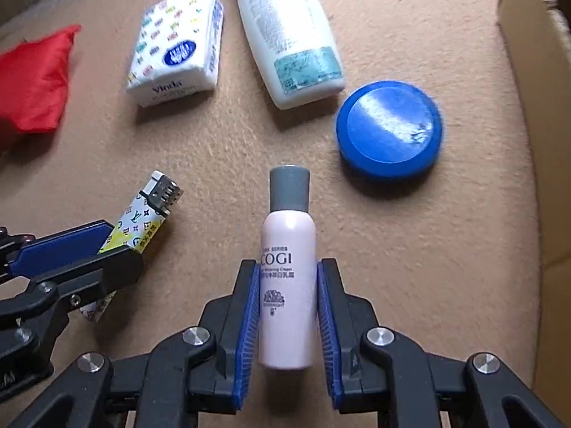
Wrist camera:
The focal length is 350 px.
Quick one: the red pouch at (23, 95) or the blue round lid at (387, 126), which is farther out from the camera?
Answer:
red pouch
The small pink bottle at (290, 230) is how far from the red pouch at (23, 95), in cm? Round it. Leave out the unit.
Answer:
25
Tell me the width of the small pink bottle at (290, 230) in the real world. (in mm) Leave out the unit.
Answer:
19
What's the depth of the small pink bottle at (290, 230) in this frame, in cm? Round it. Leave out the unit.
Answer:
11
